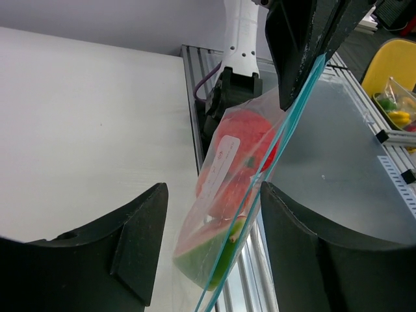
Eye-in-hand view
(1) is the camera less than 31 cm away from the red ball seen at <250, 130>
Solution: yes
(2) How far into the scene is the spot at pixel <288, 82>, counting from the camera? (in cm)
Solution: 17.3 cm
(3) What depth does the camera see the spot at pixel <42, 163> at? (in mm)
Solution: 383 mm
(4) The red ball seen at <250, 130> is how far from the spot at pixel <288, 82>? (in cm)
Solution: 4.6 cm
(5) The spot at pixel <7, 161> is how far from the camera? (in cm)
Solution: 37.0 cm
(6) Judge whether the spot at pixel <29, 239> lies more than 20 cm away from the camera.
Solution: yes
